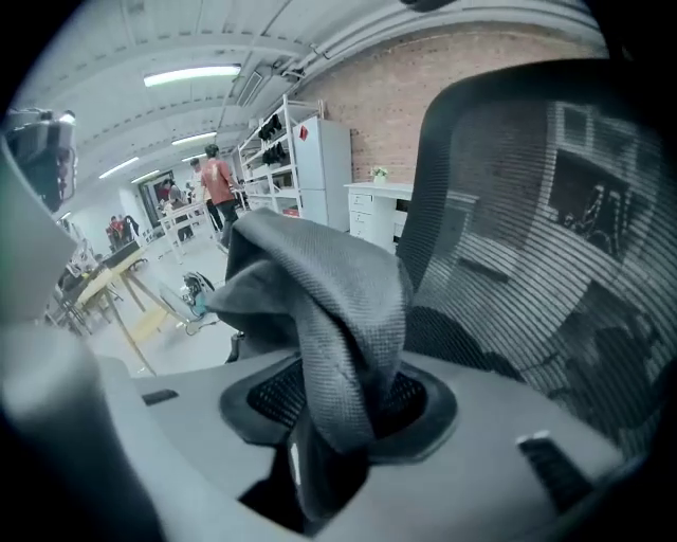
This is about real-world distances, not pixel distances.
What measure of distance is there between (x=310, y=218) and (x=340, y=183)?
645 millimetres

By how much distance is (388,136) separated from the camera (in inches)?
55.25

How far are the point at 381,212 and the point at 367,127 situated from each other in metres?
1.10

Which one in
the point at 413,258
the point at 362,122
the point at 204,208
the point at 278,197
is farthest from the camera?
the point at 278,197

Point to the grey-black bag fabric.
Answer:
[318,297]

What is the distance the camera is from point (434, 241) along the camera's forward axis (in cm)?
18.4

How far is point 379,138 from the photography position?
4.887 ft

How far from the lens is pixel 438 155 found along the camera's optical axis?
15.6cm

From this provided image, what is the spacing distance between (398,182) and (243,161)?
401.7cm

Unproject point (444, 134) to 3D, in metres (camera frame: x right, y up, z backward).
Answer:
(0.133, 0.166, -0.142)

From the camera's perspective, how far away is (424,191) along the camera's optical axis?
7.24 inches

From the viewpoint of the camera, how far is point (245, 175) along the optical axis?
3.48 m

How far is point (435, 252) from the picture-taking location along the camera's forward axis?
18.4 centimetres

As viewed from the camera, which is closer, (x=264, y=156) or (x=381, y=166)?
(x=381, y=166)

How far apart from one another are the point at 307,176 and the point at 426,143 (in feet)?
6.56

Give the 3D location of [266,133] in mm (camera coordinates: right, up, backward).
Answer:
(-1125, 2065, -1895)

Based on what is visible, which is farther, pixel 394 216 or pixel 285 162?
pixel 285 162

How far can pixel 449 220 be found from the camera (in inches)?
6.49
